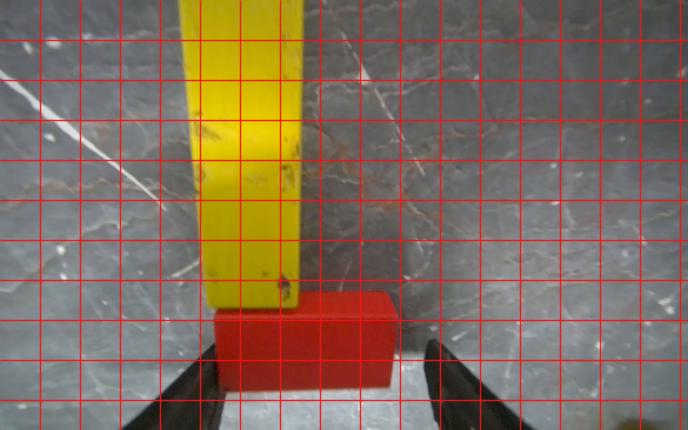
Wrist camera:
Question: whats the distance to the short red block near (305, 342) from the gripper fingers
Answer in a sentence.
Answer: The short red block near (305, 342) is 25mm away.

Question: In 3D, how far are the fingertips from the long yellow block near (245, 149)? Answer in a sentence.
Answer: I estimate 78mm.

